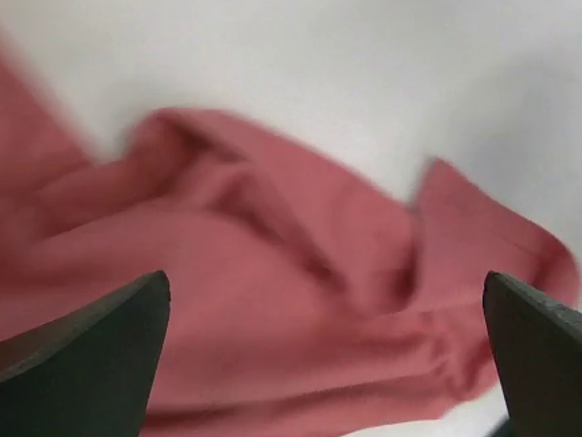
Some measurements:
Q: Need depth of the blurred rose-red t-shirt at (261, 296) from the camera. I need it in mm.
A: 296 mm
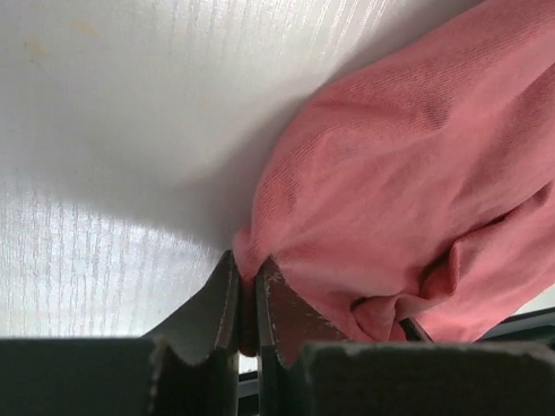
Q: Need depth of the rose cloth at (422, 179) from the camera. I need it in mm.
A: 171 mm
